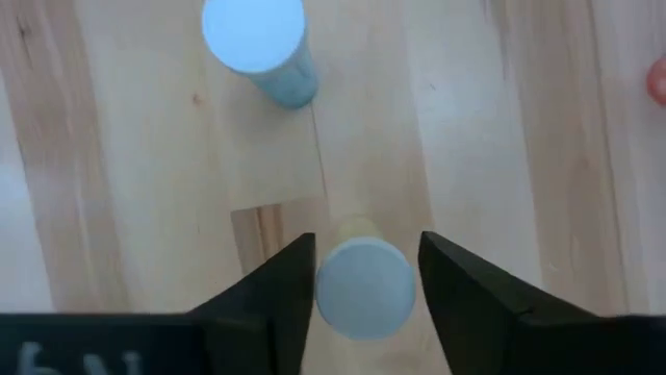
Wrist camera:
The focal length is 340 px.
4 cm wide hole, the pale round cap at (364, 290) pass or not
Return a boolean.
=> true
From this vantage point, how far off is the pale round cap at (364, 290)? (Unit: cm) No need to be exact.
=> 9
